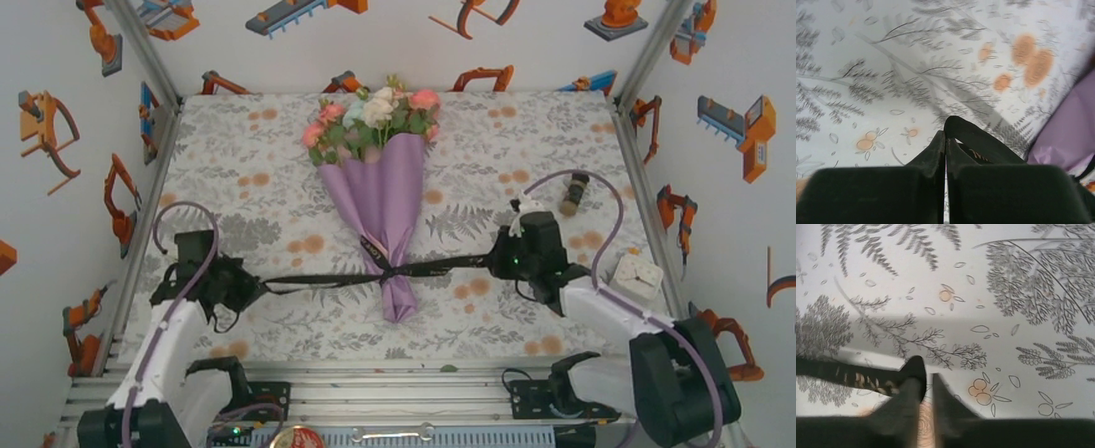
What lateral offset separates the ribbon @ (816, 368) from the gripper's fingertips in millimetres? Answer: Left by 90 mm.
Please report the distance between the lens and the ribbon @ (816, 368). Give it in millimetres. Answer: 208 mm.
